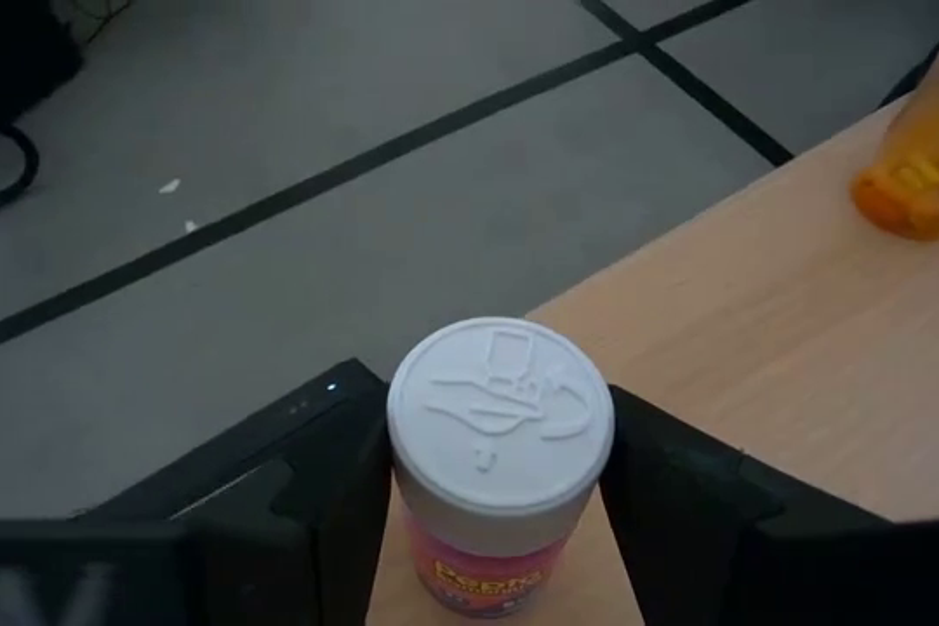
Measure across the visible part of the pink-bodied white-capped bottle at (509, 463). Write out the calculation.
Real size: about 3.5 cm
Opposite edges: (396, 481), (611, 447)
Size in the image = sqrt((611 - 396)^2 + (481 - 447)^2) = 218 px
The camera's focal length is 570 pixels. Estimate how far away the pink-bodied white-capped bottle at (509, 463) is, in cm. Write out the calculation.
Distance from the camera = focal length * real size / size in the image = 570 * 3.5 / 218 = 9.2 cm
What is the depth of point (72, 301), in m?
1.417
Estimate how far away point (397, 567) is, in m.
0.153
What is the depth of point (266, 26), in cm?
190.3
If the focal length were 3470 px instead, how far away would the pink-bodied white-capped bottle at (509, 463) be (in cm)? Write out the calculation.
Distance from the camera = focal length * real size / size in the image = 3470 * 3.5 / 218 = 55.7 cm
